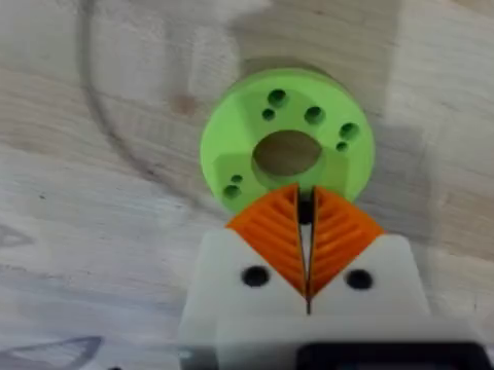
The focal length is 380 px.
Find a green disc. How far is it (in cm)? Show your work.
Location: (287, 99)
Opposite edges: (201, 146), (369, 129)
Size in pixels = √((369 − 201)² + (146 − 129)²) = 169 px
Actual size ≈ 8.2 cm
Depth = focal length × actual size / size in pixels = 380 × 8.2 / 169 = 18.4 cm
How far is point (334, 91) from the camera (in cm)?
17.3
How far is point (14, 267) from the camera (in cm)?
24.4
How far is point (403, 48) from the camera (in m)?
0.18
